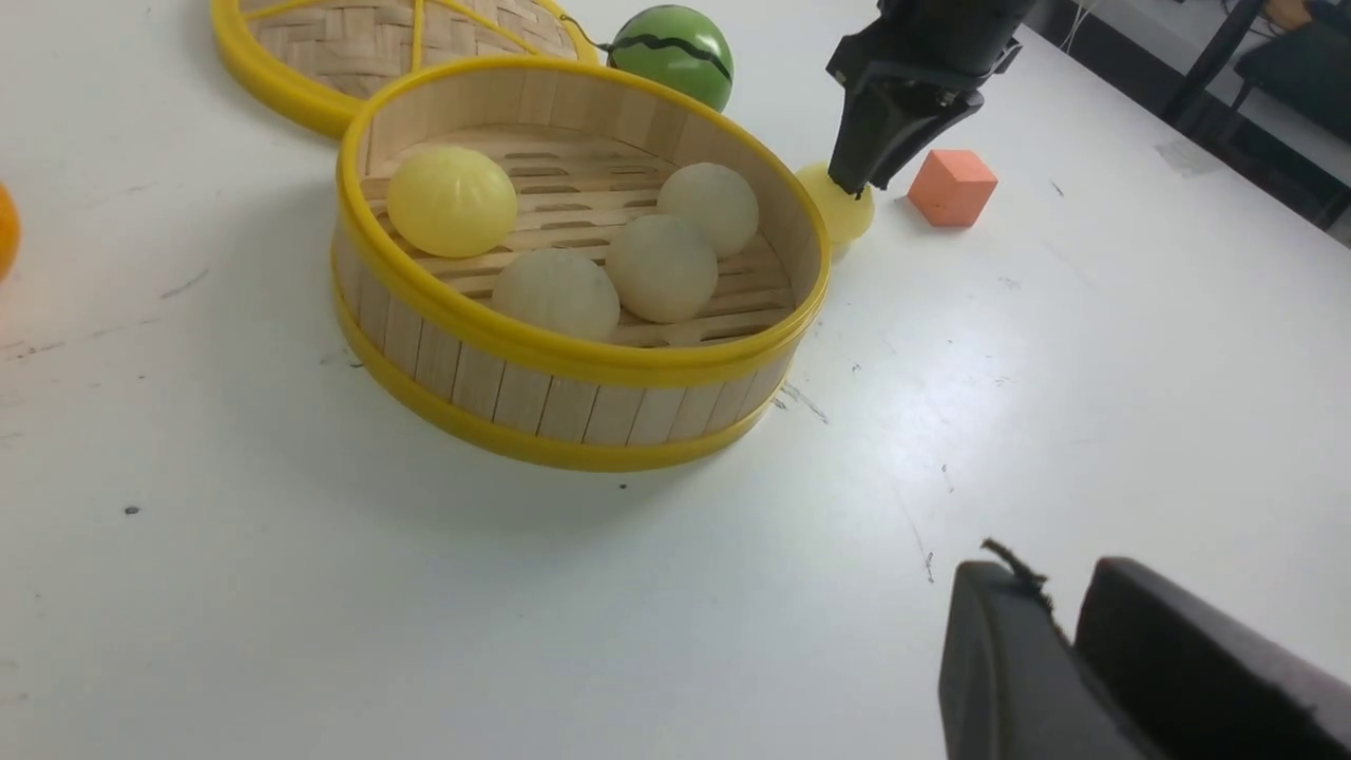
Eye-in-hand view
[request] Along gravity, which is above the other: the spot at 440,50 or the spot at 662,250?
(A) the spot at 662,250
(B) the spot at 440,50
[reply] A
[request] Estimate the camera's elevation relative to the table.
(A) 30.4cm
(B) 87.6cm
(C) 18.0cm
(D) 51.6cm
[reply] A
